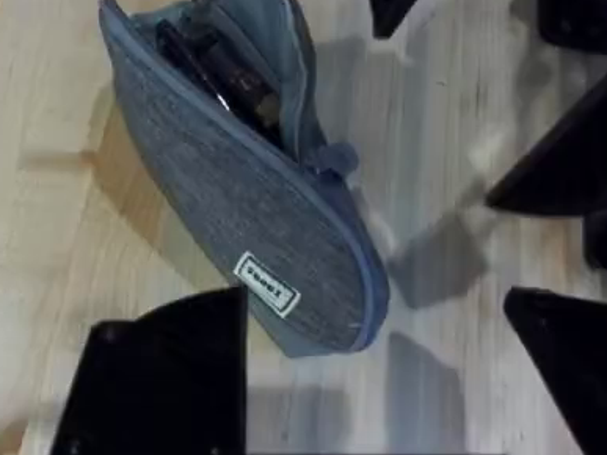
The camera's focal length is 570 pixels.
sensor-to-spot at pixel (173, 54) distance ... 0.331 metres.
the spot at pixel (55, 181) z-depth ... 0.339 metres.
the spot at pixel (338, 121) depth ... 0.390 metres.
3D distance between the spot at pixel (254, 323) and the spot at pixel (55, 181) ... 0.150 metres.
distance camera to the spot at pixel (254, 323) ... 0.329 metres.
